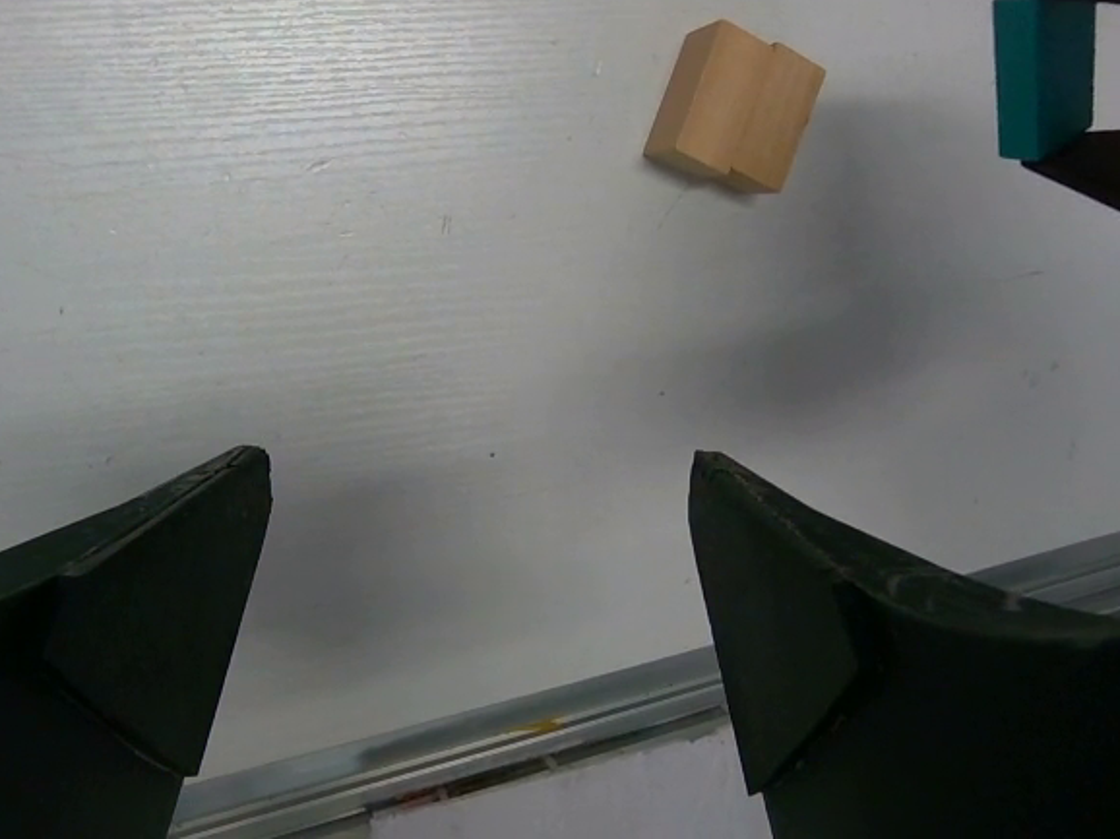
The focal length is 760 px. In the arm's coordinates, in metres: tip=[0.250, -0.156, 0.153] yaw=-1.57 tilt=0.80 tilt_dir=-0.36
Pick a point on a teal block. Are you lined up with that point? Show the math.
Teal block: pixel (1045, 35)
Spot straight below the gripper: (359, 372)
Gap right in the image: about 0.178 m
Gap up in the image: about 0.104 m
Image right, in the arm's axes = (cos(yaw), sin(yaw)) = (cos(-1.57), sin(-1.57)) = (0.001, -1.000)
Image up, in the arm's axes = (-sin(yaw), cos(yaw)) = (1.000, 0.001)
Move = gap right * image right + gap up * image up = 0.178 * (0.001, -1.000) + 0.104 * (1.000, 0.001) = (0.104, -0.178) m
Goal = tip + move = (0.250, -0.156) + (0.104, -0.178) = (0.354, -0.334) m
Length of the move = sqrt(0.104^2 + (-0.178)^2) = 0.206 m
Lined up (within 0.02 m)? 0.206 >= 0.02, so no
